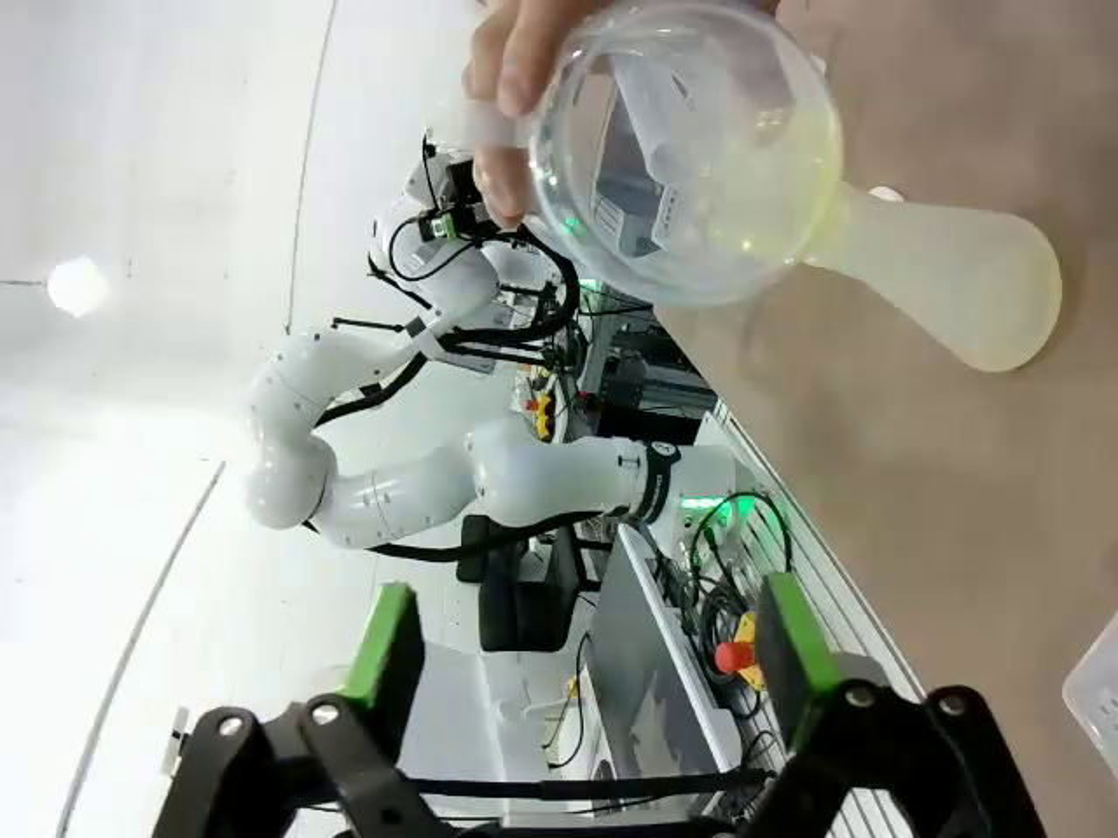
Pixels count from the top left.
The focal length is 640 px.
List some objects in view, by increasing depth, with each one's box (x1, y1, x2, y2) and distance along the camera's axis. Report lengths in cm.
red emergency stop button: [714, 641, 756, 674], 69.8 cm
black office chair: [458, 515, 599, 653], 237.6 cm

